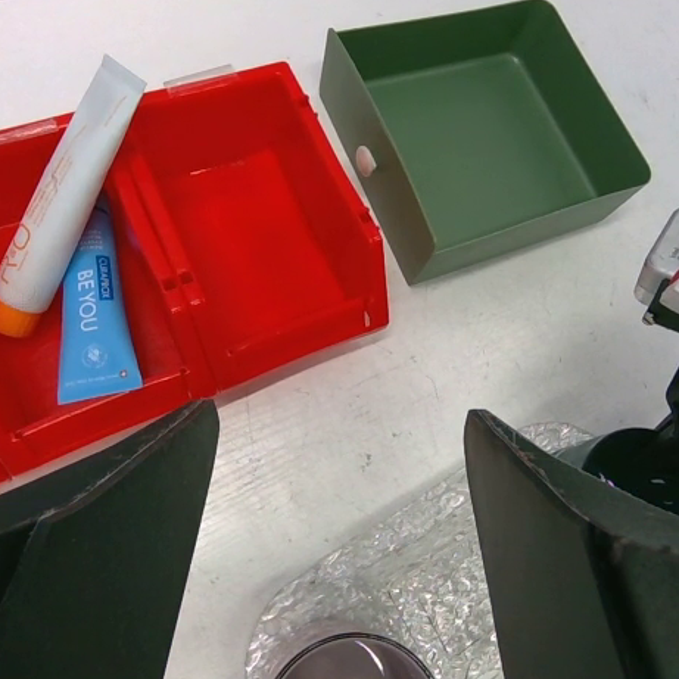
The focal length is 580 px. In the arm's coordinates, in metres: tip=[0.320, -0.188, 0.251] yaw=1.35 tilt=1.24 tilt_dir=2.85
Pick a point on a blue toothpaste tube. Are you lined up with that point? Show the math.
Blue toothpaste tube: at (97, 354)
Going straight down, the gripper lands at: (277, 504)
Gap right in the image ~ -0.111 m
Gap up in the image ~ 0.075 m
Image right, in the arm's axes = (cos(yaw), sin(yaw)) = (cos(1.35), sin(1.35)) = (0.219, 0.976)
Image up, in the arm's axes = (-sin(yaw), cos(yaw)) = (-0.976, 0.219)
Move = gap right * image right + gap up * image up = -0.111 * (0.219, 0.976) + 0.075 * (-0.976, 0.219) = (-0.098, -0.092) m
Goal = tip + move = (0.320, -0.188) + (-0.098, -0.092) = (0.222, -0.280) m
Length of the move = sqrt((-0.098)**2 + (-0.092)**2) = 0.134 m
Lined up (within 0.02 m)? 0.134 >= 0.02, so no
